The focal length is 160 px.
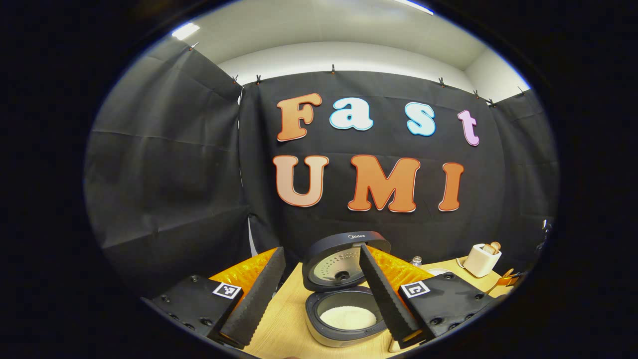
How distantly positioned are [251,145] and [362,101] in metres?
0.727

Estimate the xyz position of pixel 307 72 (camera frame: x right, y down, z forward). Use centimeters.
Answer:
(-8.0, -84.5, 84.6)

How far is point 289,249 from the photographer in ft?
3.176

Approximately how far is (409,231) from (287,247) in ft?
2.560

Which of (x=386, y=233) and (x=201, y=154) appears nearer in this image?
(x=201, y=154)

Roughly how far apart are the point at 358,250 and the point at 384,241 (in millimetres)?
64

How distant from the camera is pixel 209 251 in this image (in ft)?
1.852

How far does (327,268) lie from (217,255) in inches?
24.80

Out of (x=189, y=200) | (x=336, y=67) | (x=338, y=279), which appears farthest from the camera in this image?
(x=336, y=67)

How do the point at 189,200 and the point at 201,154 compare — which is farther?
the point at 201,154

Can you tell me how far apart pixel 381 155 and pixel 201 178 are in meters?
0.902

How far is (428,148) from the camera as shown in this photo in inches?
27.58

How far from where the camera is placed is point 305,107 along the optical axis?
83.7 cm

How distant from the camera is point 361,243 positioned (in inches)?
12.28

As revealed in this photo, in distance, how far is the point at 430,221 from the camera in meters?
0.706

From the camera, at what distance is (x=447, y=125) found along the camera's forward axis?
66.1cm

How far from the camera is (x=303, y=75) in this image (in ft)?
2.764

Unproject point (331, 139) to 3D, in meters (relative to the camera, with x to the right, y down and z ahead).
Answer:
(0.064, -0.250, 0.812)

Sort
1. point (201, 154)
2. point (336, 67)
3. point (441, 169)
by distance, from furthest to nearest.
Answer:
point (336, 67) > point (441, 169) > point (201, 154)

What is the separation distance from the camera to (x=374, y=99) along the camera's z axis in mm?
760

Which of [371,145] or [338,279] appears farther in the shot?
[371,145]

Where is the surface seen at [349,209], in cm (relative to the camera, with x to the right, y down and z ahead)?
(15.6, 16.5, 80.4)

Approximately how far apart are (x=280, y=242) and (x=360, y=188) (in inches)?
27.18
